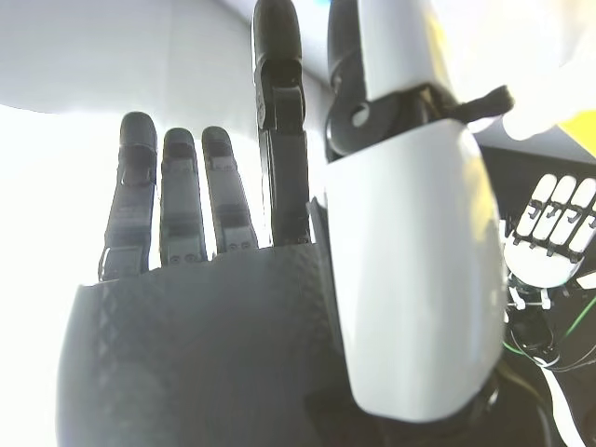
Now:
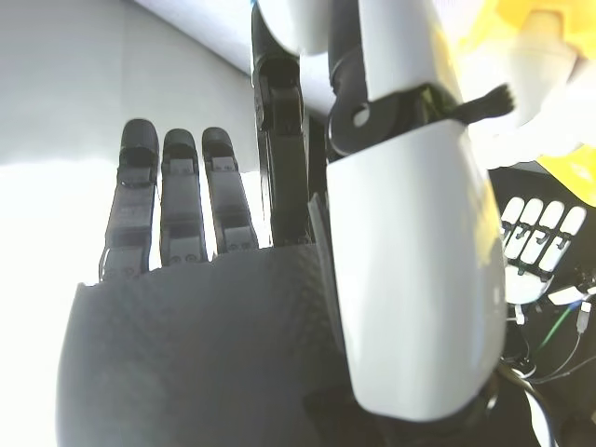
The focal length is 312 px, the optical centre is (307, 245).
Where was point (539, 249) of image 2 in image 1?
[570, 228]
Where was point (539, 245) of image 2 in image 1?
[570, 224]
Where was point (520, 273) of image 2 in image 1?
[549, 254]
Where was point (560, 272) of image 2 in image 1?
[589, 254]
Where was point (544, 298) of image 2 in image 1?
[572, 282]
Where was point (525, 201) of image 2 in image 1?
[558, 179]
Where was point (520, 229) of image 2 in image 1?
[550, 208]
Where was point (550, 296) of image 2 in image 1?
[579, 280]
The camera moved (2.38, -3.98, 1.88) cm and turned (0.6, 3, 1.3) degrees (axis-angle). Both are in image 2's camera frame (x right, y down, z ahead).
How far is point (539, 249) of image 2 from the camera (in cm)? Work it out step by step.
In image 1: (570, 228)
Lens distortion: too large to triangulate
Estimated depth ~ 53.4 cm
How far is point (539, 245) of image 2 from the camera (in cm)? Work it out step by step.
In image 1: (570, 224)
Lens distortion: too large to triangulate
Estimated depth ~ 53.1 cm
